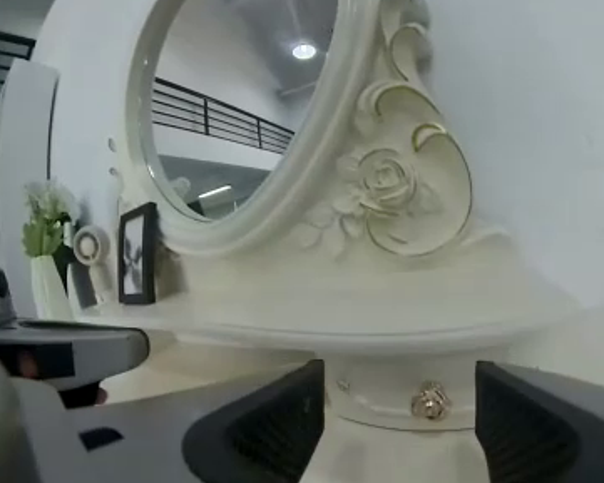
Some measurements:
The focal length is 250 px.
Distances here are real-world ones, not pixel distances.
**Question:** What is the direct line distance between the spot at [394, 465] and the spot at [591, 415]?
**Answer:** 16.8 centimeters

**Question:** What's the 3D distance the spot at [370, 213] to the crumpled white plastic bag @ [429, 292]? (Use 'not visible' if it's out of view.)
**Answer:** not visible

**Question:** Check whether the camera can see a small drawer. (yes/no)
**Answer:** yes

